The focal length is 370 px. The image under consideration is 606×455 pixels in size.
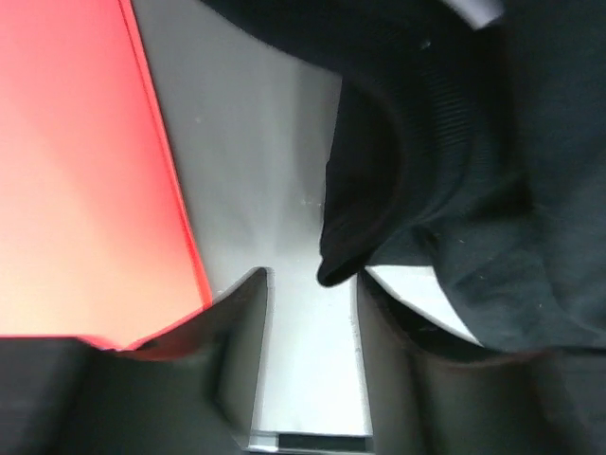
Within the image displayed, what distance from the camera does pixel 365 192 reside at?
0.405ft

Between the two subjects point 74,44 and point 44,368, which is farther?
point 74,44

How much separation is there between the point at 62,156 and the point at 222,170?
0.181 ft

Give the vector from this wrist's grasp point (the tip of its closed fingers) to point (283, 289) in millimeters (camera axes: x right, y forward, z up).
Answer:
(-13, 28, -10)

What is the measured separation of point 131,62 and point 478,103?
9.8cm

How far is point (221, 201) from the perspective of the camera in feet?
0.466

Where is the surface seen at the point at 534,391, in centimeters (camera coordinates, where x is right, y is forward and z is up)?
(2.0, 3.2, -1.4)

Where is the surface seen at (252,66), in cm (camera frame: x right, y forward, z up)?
(-1.6, 10.8, 4.7)

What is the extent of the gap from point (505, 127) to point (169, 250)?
131 mm

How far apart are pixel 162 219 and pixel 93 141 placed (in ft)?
0.121

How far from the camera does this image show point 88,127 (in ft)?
0.392

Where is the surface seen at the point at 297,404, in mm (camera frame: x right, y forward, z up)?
(-7, 266, -127)

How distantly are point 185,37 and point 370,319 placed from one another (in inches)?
3.66

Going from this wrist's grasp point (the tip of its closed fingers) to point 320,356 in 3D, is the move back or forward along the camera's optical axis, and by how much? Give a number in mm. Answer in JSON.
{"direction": "forward", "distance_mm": 69}

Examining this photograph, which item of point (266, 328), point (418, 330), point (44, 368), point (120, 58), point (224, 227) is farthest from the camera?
point (266, 328)

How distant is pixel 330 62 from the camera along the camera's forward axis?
0.096 metres

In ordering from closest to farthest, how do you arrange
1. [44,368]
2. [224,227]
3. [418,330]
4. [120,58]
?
[44,368], [418,330], [120,58], [224,227]

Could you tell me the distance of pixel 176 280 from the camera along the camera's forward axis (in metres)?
0.168

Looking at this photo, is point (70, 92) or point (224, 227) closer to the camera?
point (70, 92)

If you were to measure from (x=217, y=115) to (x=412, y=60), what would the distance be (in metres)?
0.062

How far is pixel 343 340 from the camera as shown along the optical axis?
206 mm

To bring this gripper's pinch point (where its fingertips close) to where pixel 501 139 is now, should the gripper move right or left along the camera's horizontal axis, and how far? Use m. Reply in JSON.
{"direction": "right", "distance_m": 0.052}

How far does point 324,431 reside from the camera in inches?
11.89

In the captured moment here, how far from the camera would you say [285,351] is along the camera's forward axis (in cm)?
21.5

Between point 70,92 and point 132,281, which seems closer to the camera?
point 70,92

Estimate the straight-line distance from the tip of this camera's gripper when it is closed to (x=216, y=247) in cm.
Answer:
4.3

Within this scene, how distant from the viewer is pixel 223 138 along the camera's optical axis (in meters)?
0.124
